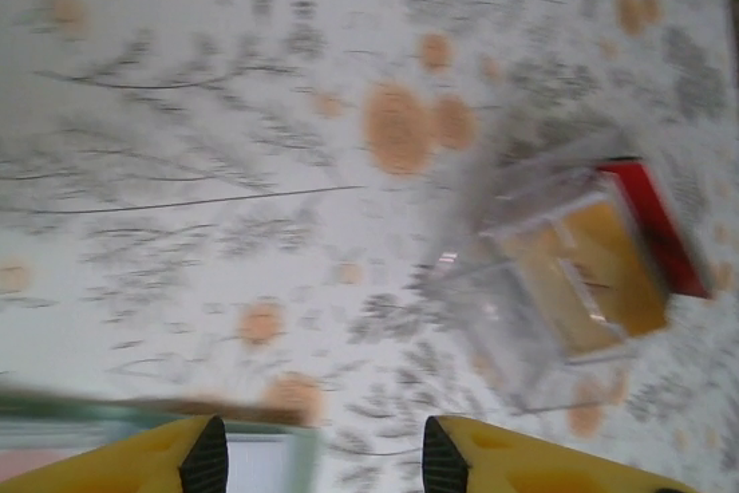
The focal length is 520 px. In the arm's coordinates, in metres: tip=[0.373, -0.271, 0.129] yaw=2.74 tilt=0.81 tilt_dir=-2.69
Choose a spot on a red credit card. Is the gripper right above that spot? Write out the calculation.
Red credit card: pixel (678, 260)
Going straight down, the gripper lands at: (145, 380)
Gap right in the picture ≈ 0.235 m
Gap up in the picture ≈ 0.046 m
Picture right, in the arm's axes = (cos(yaw), sin(yaw)) = (cos(2.74), sin(2.74)) = (-0.920, 0.391)
Picture up, in the arm's axes = (-sin(yaw), cos(yaw)) = (-0.391, -0.920)
Move = gap right × picture right + gap up × picture up = 0.235 × (-0.920, 0.391) + 0.046 × (-0.391, -0.920) = (-0.234, 0.050) m
Target = tip + move = (0.373, -0.271) + (-0.234, 0.050) = (0.139, -0.221) m
Distance to move = √((-0.234)² + 0.050²) = 0.239 m
Lined up (within 0.02 m)? 0.239 ≥ 0.02, so no
